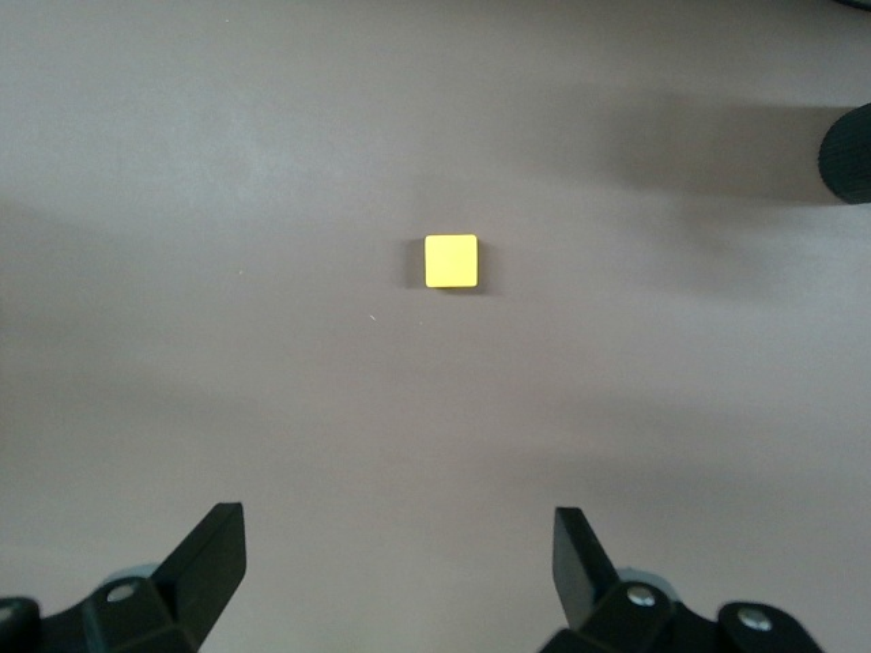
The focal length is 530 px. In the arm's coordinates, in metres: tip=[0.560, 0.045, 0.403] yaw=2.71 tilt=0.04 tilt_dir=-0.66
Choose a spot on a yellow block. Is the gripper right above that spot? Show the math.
Yellow block: pixel (452, 255)
Going straight down, the gripper lands at: (440, 343)
Offset right in the image ≈ 0.013 m
Offset up in the image ≈ 0.093 m
Image right, in the arm's axes = (cos(yaw), sin(yaw)) = (cos(2.71), sin(2.71)) = (-0.908, 0.418)
Image up, in the arm's axes = (-sin(yaw), cos(yaw)) = (-0.418, -0.908)
Move = offset right × image right + offset up × image up = 0.013 × (-0.908, 0.418) + 0.093 × (-0.418, -0.908) = (-0.051, -0.079) m
Target = tip + move = (0.560, 0.045) + (-0.051, -0.079) = (0.509, -0.034) m
Distance to move = √((-0.051)² + (-0.079)²) = 0.094 m
Lined up (within 0.02 m)? 0.094 ≥ 0.02, so no
